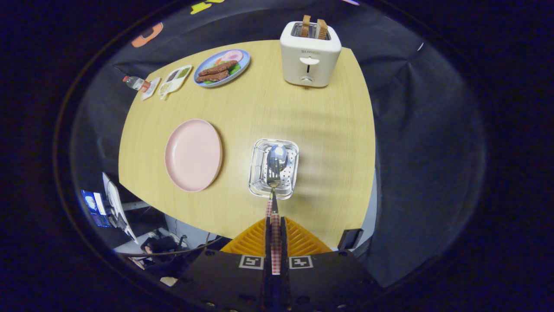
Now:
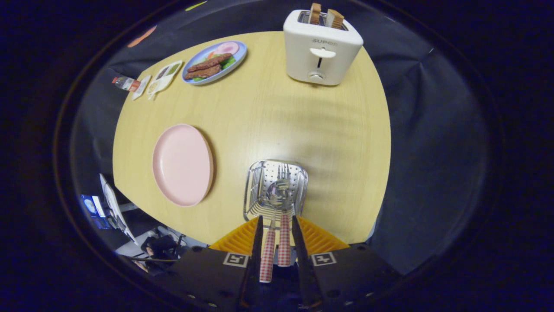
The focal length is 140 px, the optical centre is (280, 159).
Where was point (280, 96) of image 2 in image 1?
[278, 98]
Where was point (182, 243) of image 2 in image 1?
[183, 245]
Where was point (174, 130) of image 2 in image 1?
[187, 125]
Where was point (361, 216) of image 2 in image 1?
[353, 200]
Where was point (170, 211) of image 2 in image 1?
[177, 200]
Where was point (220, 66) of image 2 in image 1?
[228, 72]
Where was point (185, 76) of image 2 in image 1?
[196, 79]
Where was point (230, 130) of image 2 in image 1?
[237, 125]
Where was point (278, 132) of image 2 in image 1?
[277, 126]
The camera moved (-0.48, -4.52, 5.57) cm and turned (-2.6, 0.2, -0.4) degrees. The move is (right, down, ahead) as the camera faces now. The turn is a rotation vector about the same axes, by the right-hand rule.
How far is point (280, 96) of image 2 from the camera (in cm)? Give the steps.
Same point in image 1: (278, 98)
Lens distortion: too large to triangulate
Depth by eye ≈ 27.5 cm
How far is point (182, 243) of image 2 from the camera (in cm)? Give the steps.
Same point in image 1: (183, 245)
Lens distortion: too large to triangulate
Depth by eye ≈ 116.8 cm
